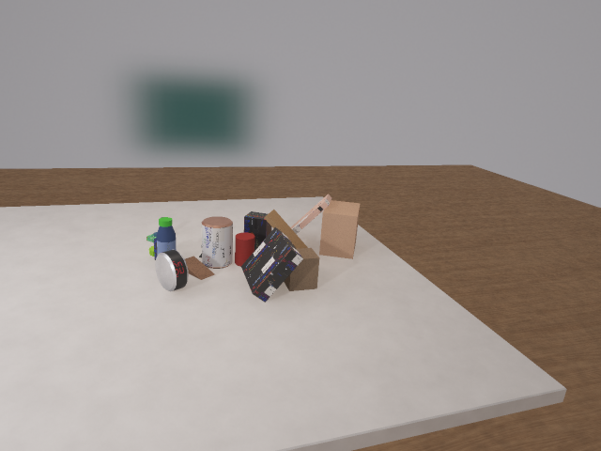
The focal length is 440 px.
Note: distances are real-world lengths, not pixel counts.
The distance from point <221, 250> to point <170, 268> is 16cm.
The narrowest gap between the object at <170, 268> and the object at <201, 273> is 5cm.
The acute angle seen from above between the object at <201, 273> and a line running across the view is 39 deg.
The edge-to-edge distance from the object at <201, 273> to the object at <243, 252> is 7cm.
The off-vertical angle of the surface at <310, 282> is 0 deg.
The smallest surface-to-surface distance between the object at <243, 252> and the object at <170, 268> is 16cm.
